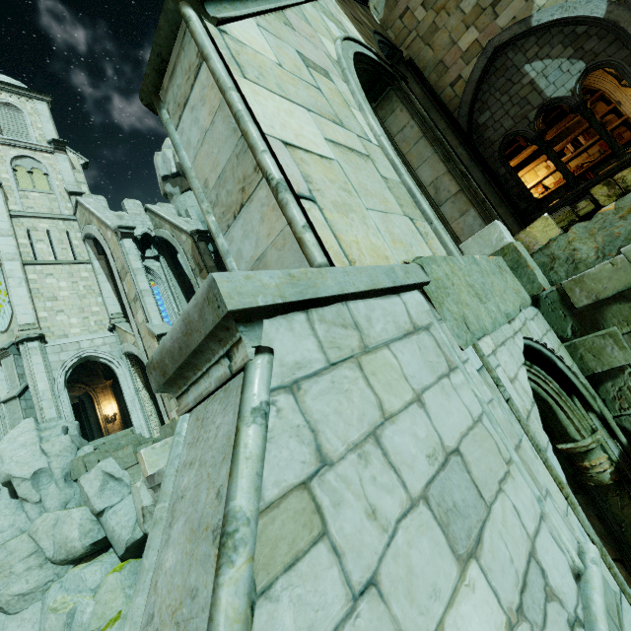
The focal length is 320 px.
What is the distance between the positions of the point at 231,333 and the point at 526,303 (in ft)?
13.5

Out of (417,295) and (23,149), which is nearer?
(417,295)

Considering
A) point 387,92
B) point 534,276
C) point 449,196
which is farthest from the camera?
point 387,92

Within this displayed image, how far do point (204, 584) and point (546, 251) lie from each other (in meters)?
5.37

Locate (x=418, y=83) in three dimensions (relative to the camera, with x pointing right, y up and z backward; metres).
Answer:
(3.01, 6.79, -9.23)

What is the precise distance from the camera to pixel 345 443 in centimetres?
114

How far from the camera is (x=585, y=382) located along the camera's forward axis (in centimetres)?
405

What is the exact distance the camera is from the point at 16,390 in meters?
15.4

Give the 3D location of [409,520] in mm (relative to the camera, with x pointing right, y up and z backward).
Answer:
(349, -757, -1168)

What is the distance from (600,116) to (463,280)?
12038mm

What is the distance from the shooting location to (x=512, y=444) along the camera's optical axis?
195cm

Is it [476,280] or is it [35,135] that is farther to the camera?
[35,135]

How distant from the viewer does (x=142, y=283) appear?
16.0m

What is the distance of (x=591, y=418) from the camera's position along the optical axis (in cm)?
404

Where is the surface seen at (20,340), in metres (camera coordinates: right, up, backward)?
(-14.94, -1.27, -15.96)

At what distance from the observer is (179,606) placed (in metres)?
0.93

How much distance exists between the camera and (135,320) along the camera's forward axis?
650 inches

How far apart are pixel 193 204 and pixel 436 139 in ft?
81.5

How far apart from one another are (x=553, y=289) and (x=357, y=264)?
13.0ft

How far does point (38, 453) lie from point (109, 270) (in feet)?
38.1

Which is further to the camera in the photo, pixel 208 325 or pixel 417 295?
pixel 417 295

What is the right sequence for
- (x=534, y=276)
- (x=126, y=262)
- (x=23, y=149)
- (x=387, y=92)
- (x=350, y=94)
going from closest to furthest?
(x=350, y=94)
(x=534, y=276)
(x=387, y=92)
(x=126, y=262)
(x=23, y=149)

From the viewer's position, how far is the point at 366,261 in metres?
1.95
